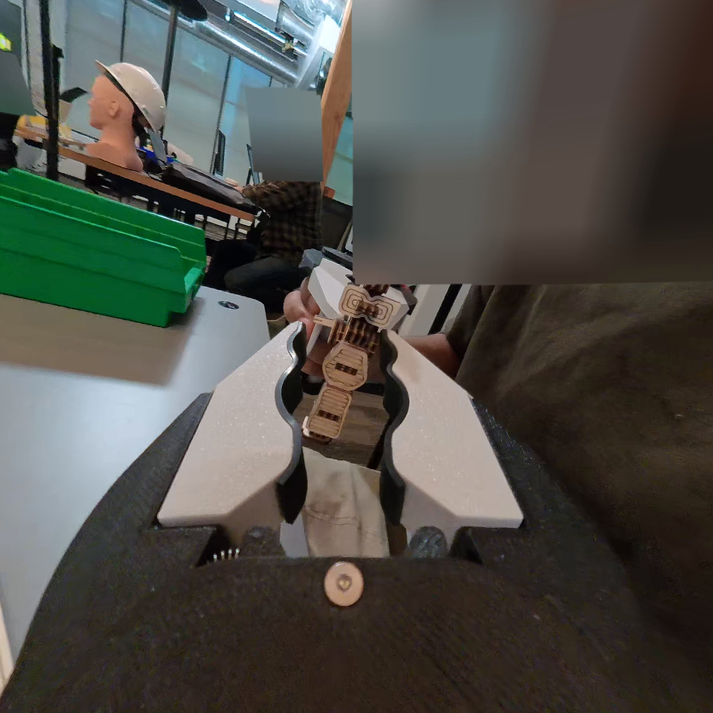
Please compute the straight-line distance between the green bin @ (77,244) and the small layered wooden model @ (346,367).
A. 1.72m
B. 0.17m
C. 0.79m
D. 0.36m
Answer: D
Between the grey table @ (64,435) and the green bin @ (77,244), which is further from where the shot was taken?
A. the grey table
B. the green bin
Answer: B
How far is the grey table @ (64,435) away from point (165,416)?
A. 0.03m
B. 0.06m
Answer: B
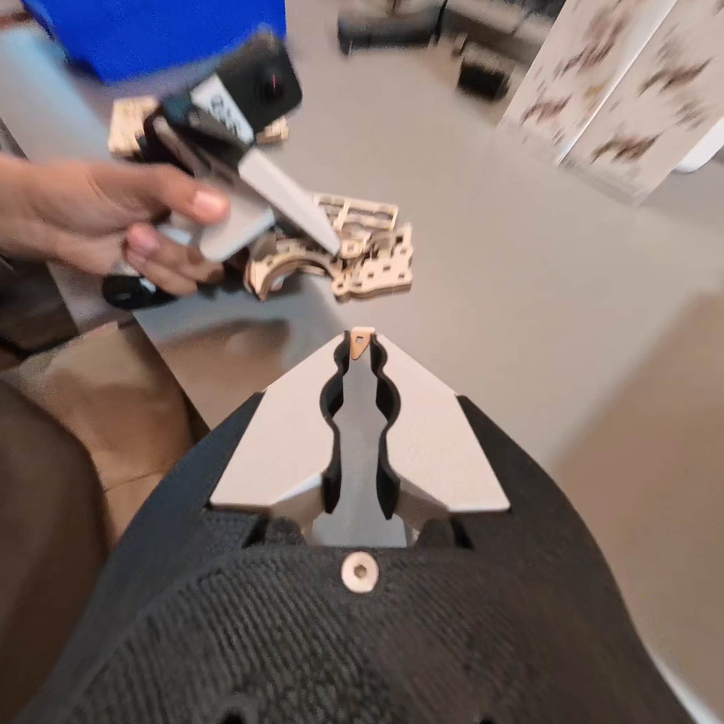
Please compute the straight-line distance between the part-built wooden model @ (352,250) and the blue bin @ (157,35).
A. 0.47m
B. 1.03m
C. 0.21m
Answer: A
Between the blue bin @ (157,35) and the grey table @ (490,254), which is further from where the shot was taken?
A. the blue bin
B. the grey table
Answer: A
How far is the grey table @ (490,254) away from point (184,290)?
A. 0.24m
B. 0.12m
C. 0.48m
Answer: A
